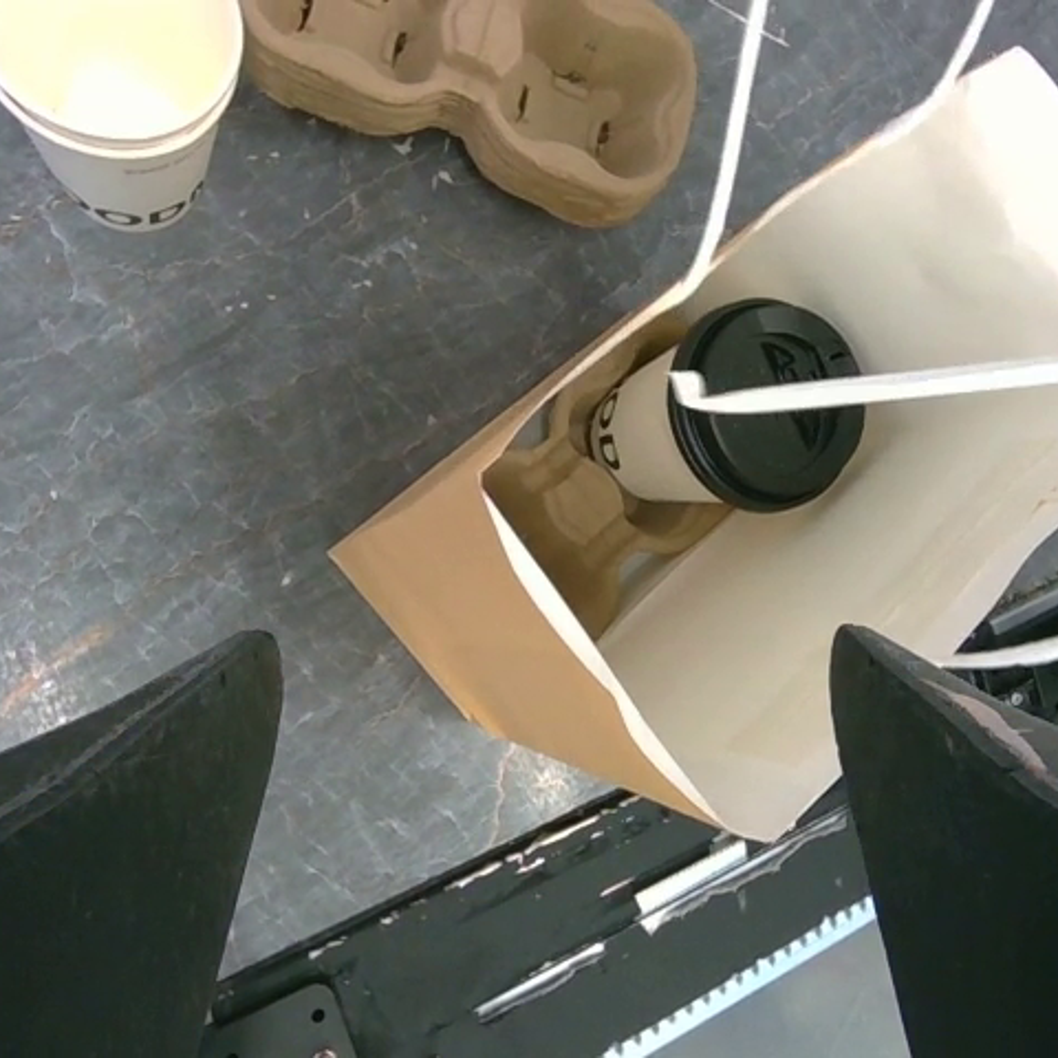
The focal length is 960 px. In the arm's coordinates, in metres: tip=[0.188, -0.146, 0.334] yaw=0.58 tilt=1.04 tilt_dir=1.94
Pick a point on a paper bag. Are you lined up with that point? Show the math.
Paper bag: at (959, 247)
Where the gripper would land, going straight down: (324, 649)
Offset right in the image: about 0.186 m
Offset up in the image: about 0.136 m
Image right, in the arm's axes = (cos(yaw), sin(yaw)) = (cos(0.58), sin(0.58)) = (0.836, 0.548)
Image up, in the arm's axes = (-sin(yaw), cos(yaw)) = (-0.548, 0.836)
Move = offset right * image right + offset up * image up = 0.186 * (0.836, 0.548) + 0.136 * (-0.548, 0.836) = (0.081, 0.216) m
New position = tip + move = (0.188, -0.146) + (0.081, 0.216) = (0.269, 0.070) m
Length of the move = sqrt(0.081^2 + 0.216^2) = 0.231 m
Lined up (within 0.02 m)? 0.231 >= 0.02, so no
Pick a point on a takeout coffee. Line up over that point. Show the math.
Takeout coffee: at (688, 457)
Where the gripper would land, going straight down: (324, 649)
Offset right in the image: about 0.128 m
Offset up in the image: about 0.076 m
Image right, in the arm's axes = (cos(yaw), sin(yaw)) = (cos(0.58), sin(0.58)) = (0.836, 0.548)
Image up, in the arm's axes = (-sin(yaw), cos(yaw)) = (-0.548, 0.836)
Move = offset right * image right + offset up * image up = 0.128 * (0.836, 0.548) + 0.076 * (-0.548, 0.836) = (0.065, 0.134) m
New position = tip + move = (0.188, -0.146) + (0.065, 0.134) = (0.253, -0.012) m
Length of the move = sqrt(0.065^2 + 0.134^2) = 0.149 m
Already lined up (within 0.02 m)? 0.149 >= 0.02, so no
